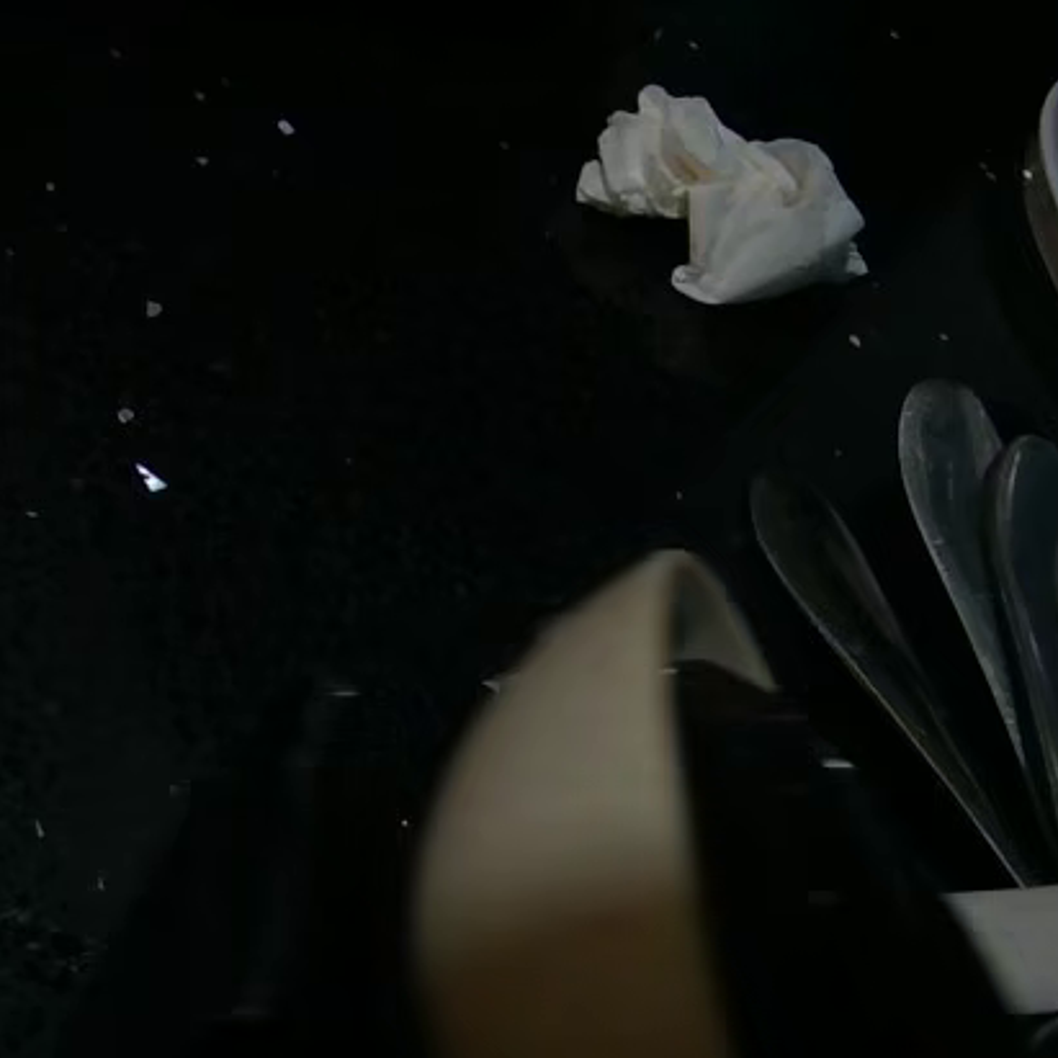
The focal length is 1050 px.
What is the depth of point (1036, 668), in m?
0.182
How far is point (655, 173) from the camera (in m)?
0.251
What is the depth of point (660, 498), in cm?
20.6
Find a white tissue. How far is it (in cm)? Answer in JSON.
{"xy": [770, 214], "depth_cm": 23.8}
